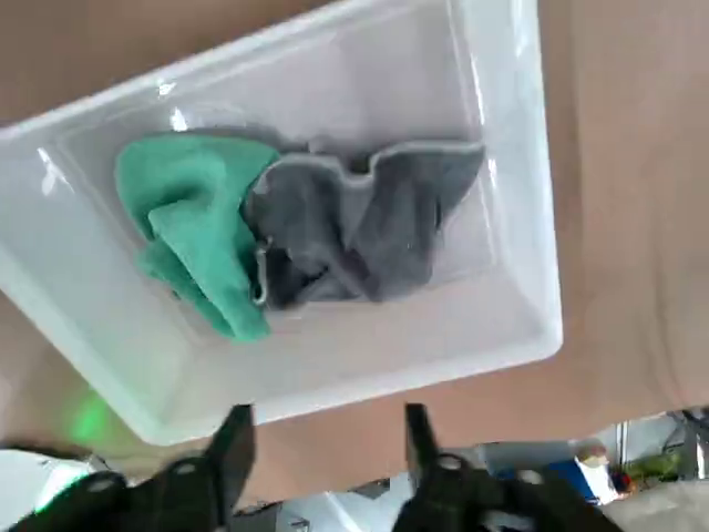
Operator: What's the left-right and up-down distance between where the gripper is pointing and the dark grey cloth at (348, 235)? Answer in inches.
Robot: 0.1 in to the right; 2.3 in up
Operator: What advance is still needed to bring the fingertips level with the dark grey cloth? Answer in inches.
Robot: 6.3 in
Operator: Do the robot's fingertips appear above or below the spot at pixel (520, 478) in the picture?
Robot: above
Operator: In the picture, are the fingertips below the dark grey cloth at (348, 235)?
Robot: yes
